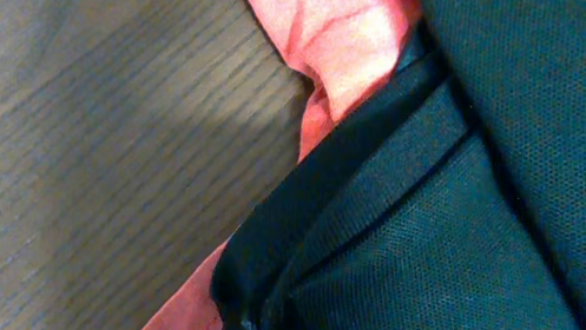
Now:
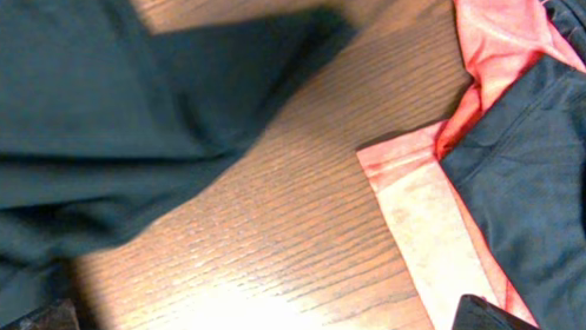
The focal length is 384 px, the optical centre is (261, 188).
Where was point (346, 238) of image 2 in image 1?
out of view
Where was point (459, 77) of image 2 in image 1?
[281, 86]
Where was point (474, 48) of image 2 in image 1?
[287, 19]
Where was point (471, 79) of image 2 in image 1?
[304, 83]
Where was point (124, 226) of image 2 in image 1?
out of view
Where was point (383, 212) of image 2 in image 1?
out of view
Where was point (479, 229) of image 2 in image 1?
out of view
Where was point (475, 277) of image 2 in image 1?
out of view
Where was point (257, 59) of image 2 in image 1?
out of view
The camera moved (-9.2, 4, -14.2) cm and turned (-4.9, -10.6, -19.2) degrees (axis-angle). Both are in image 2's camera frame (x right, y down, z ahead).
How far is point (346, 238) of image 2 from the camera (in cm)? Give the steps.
Same point in image 1: out of view, so can't triangulate
Estimated depth ≈ 24.9 cm
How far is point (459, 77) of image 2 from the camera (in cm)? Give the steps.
Same point in image 1: (281, 86)
Lens distortion: small
Corrected for the turn = (281, 86) rotated by (4.9, 10.6, 19.2) degrees = (395, 72)
Disparity in x = 395 − 459 = -64 px
Pixels from centre = 395 − 261 = 134 px
Depth = (focal length × move right − pixels from centre × move ahead) ÷ disparity = (384 × (-9.2) − 134 × (-14.2)) ÷ (-64) = (-3532.8 − (-1902.8)) ÷ (-64) = -1630 ÷ (-64) = 25.5 cm
